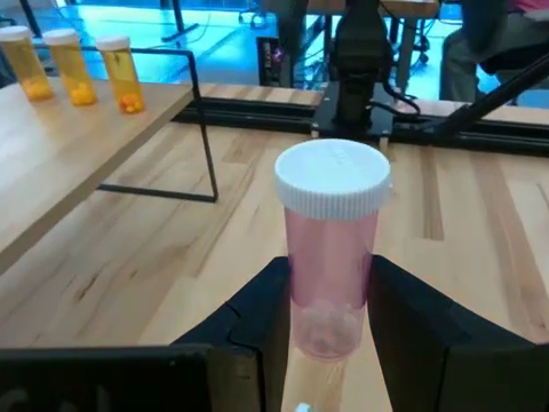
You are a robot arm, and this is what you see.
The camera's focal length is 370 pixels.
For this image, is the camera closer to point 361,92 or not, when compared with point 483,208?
Nope
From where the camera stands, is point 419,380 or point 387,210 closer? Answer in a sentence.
Comparing point 419,380 with point 387,210, the nearer to the camera is point 419,380.
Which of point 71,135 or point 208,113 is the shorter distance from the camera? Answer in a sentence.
In the comparison between point 71,135 and point 208,113, the closer to the camera is point 71,135.
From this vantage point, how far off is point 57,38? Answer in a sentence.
The distance from the camera to point 57,38 is 329 mm.
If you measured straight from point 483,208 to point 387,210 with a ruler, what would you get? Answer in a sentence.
In the real scene, point 483,208 and point 387,210 are separated by 119 mm, point to point.
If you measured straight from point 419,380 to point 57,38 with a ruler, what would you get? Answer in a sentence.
As the crow flies, point 419,380 to point 57,38 is 382 mm.
